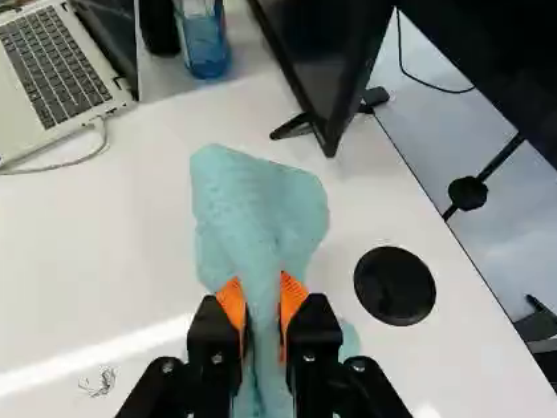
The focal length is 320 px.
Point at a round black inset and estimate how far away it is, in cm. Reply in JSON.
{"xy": [394, 283], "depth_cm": 35.1}
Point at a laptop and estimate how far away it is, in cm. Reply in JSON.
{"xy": [33, 74], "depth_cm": 48.3}
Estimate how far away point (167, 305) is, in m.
0.346
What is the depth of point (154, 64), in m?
0.508
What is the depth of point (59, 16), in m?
0.546
